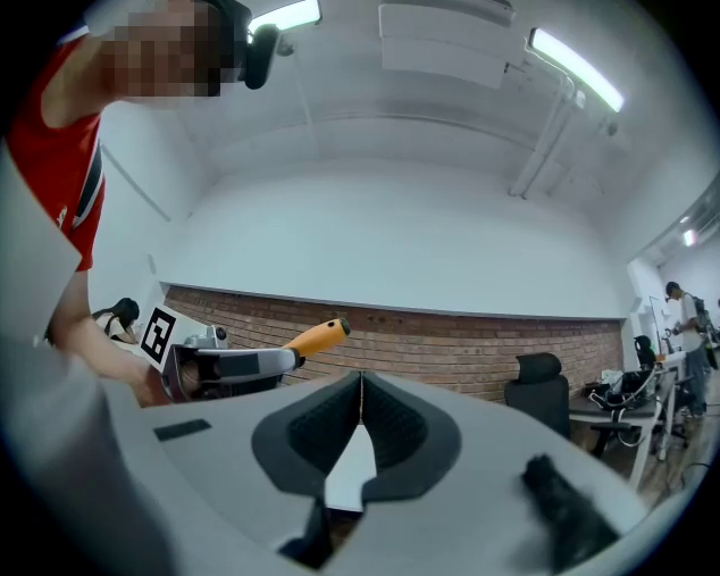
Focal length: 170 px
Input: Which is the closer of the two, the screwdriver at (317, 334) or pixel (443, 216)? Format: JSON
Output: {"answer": "screwdriver at (317, 334)"}
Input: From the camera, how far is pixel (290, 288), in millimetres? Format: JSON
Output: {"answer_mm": 1093}
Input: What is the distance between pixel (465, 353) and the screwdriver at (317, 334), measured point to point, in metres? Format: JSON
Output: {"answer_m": 1.149}
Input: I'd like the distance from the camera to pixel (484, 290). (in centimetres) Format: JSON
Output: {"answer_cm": 99.7}
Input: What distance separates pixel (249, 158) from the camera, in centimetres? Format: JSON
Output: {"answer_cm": 165.4}
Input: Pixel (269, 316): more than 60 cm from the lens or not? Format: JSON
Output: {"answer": true}
